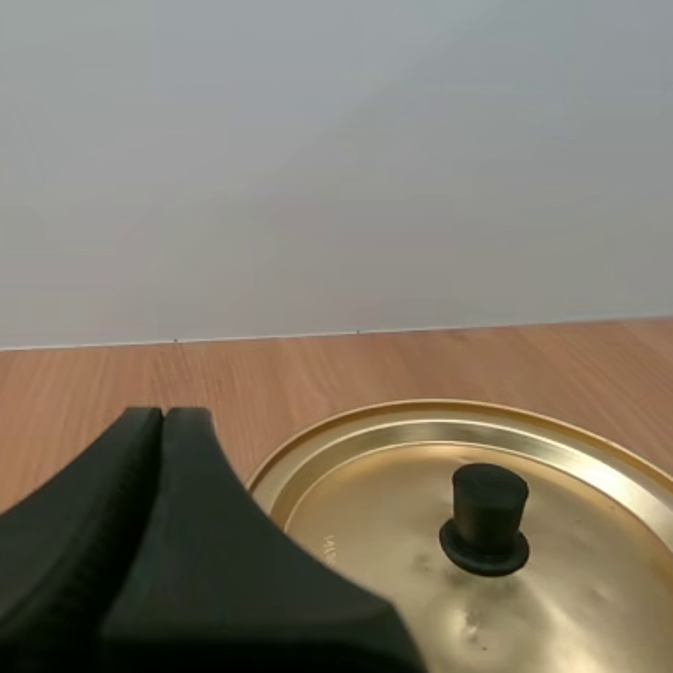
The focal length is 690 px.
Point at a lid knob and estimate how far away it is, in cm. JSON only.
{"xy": [484, 543], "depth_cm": 20.4}
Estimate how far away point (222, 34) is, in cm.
42.5
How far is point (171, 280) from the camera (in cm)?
49.8
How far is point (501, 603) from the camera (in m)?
0.196
